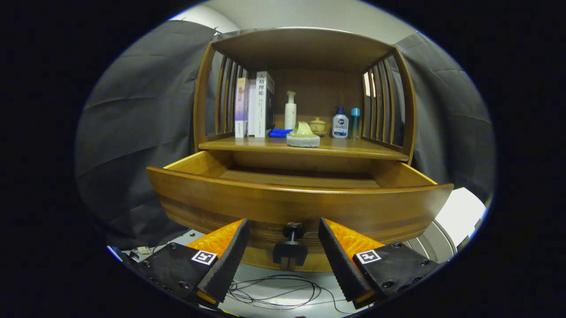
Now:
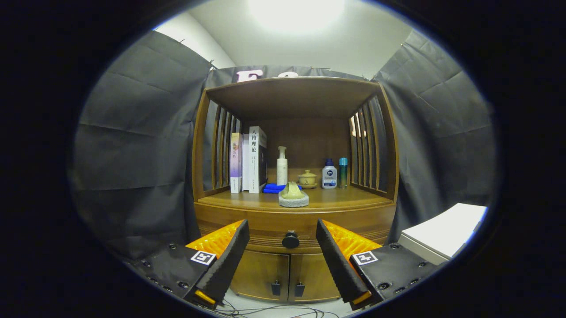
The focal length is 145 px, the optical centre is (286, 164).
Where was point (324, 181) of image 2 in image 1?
[335, 129]
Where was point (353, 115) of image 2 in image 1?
[368, 71]
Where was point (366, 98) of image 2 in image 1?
[382, 56]
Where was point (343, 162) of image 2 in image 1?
[355, 112]
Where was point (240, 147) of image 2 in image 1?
[247, 91]
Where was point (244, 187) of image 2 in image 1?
[249, 131]
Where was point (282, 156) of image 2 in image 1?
[291, 101]
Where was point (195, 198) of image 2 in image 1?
[196, 144]
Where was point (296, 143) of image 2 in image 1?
[306, 93]
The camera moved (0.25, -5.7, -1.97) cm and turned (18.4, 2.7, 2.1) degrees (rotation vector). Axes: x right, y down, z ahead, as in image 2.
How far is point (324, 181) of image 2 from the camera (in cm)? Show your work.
Match in image 1: (335, 129)
Lens distortion: too large to triangulate
Depth by eye ≈ 56.1 cm
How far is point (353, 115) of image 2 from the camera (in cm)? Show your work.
Match in image 1: (368, 71)
Lens distortion: too large to triangulate
Depth by eye ≈ 55.9 cm
